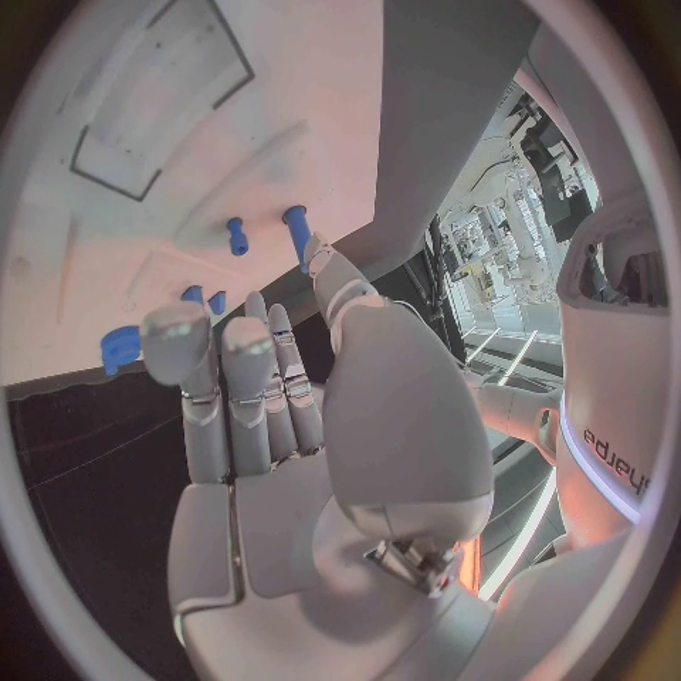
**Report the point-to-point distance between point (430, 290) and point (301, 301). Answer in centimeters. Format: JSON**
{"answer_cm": 52.2}

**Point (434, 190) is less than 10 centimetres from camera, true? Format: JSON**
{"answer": false}

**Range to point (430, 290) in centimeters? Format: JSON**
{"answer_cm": 68.3}

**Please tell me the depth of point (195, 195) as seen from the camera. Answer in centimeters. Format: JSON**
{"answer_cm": 8.4}

